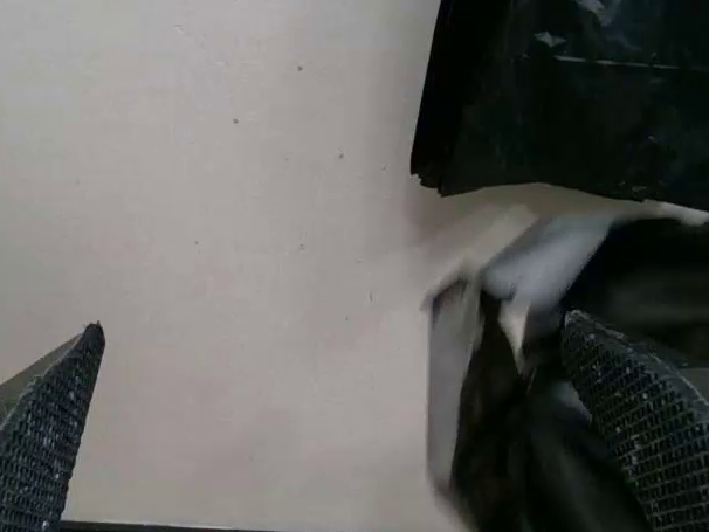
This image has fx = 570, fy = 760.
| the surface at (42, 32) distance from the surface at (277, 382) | 35 cm |
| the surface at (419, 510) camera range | 69 cm |
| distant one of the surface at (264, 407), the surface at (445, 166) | the surface at (264, 407) |
